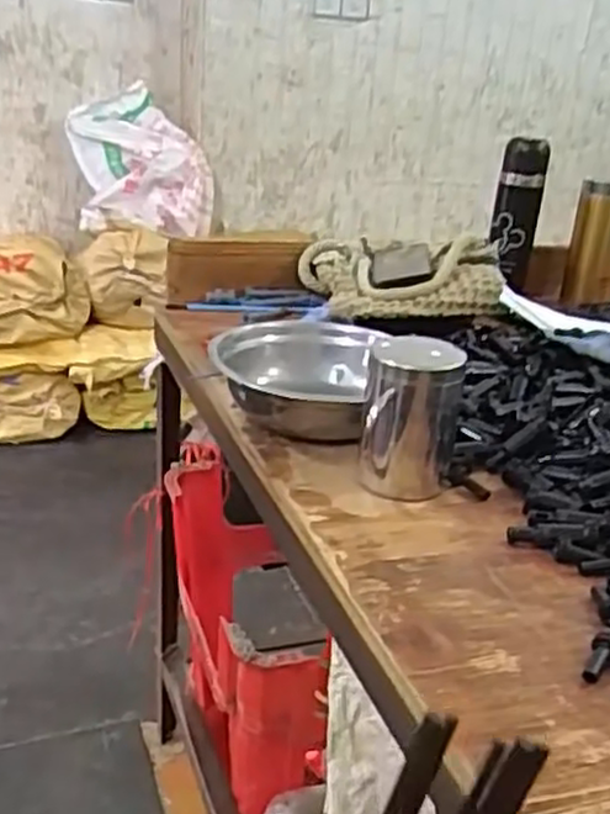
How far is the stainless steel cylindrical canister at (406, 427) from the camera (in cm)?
72.7
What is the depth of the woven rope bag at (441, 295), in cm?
113.3
